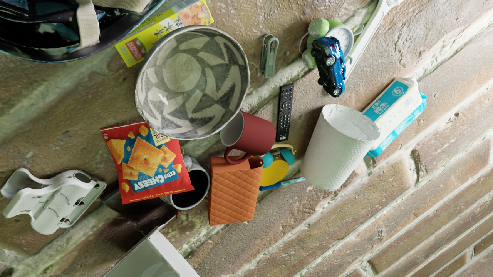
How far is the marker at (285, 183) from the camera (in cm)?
87.9
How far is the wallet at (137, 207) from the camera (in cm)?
69.4
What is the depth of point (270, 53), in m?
0.622
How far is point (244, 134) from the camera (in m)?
0.652
